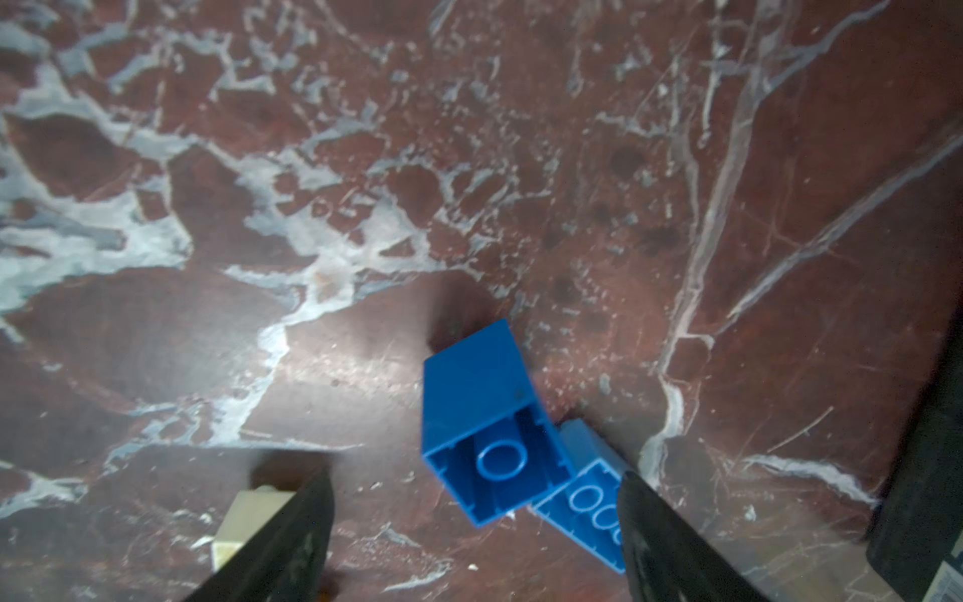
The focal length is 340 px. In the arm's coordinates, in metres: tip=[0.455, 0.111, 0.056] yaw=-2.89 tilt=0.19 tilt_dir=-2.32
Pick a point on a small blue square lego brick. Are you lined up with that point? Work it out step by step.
Small blue square lego brick: at (493, 450)
Where the gripper would land: (475, 489)
Error right in the picture ≈ 0.005 m
Error up in the picture ≈ 0.010 m
Picture right, in the arm's axes = (cos(yaw), sin(yaw)) = (cos(-2.89), sin(-2.89)) = (-0.969, -0.249)
Picture up, in the arm's axes = (-sin(yaw), cos(yaw)) = (0.249, -0.969)
Move = error right × picture right + error up × picture up = 0.005 × (-0.969, -0.249) + 0.010 × (0.249, -0.969) = (-0.002, -0.011) m
Goal = tip + move = (0.455, 0.111) + (-0.002, -0.011) = (0.453, 0.100) m
Distance to move = √((-0.002)² + (-0.011)²) = 0.011 m
Lined up (within 0.02 m)? 0.011 < 0.02, so yes
